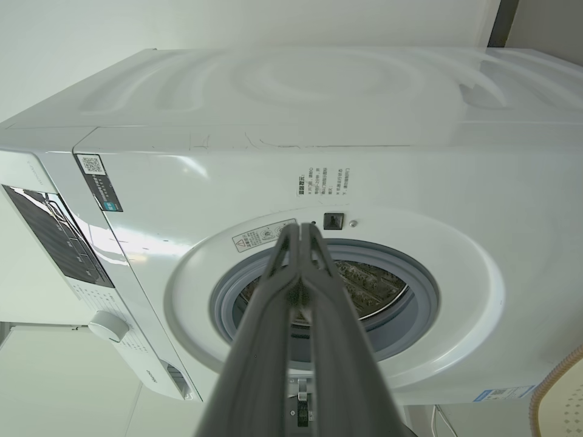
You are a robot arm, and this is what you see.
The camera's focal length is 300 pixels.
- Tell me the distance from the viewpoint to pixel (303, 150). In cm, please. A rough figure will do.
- 27 cm from the camera.
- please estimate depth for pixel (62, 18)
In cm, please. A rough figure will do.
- The depth is 70 cm.
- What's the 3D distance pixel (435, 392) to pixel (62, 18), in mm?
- Straight line: 1196 mm.
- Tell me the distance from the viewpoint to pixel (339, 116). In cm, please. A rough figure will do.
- Approximately 32 cm.
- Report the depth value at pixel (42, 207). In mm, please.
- Maybe 327 mm.
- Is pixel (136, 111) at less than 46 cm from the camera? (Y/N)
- Y.
